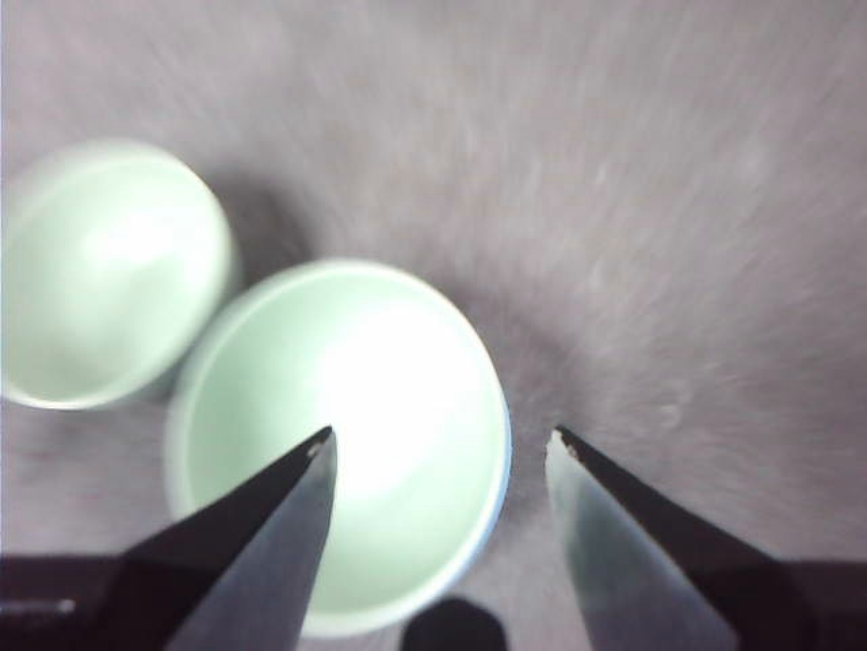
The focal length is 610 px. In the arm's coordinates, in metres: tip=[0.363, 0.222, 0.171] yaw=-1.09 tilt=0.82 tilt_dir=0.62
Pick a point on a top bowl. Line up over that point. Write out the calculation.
Top bowl: pixel (118, 250)
Spot straight below the gripper: (481, 512)
Error right in the picture: about -0.205 m
Error up in the picture: about 0.151 m
Picture right, in the arm's axes = (cos(yaw), sin(yaw)) = (cos(-1.09), sin(-1.09)) = (0.462, -0.887)
Picture up, in the arm's axes = (-sin(yaw), cos(yaw)) = (0.887, 0.462)
Move = error right * picture right + error up * picture up = -0.205 * (0.462, -0.887) + 0.151 * (0.887, 0.462) = (0.039, 0.252) m
New position = tip + move = (0.363, 0.222) + (0.039, 0.252) = (0.402, 0.474) m
Length of the move = sqrt(0.039^2 + 0.252^2) = 0.255 m
Already lined up (within 0.02 m)? 0.255 >= 0.02, so no
